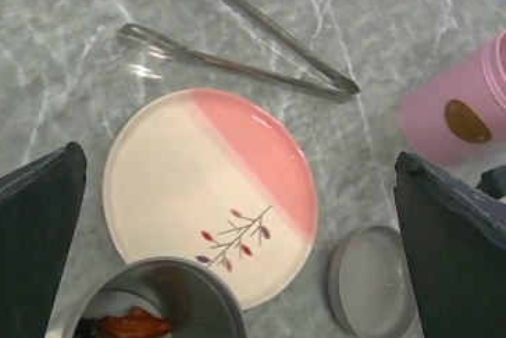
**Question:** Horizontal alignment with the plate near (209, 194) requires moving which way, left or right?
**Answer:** left

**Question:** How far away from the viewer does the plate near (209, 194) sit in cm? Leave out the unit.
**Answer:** 50.4

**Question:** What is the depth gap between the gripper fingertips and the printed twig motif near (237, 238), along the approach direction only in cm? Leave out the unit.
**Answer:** 13.7

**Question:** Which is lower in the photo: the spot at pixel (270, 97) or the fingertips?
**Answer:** the fingertips

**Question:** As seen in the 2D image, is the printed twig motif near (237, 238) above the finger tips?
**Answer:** no

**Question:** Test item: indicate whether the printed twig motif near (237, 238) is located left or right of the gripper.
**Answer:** left

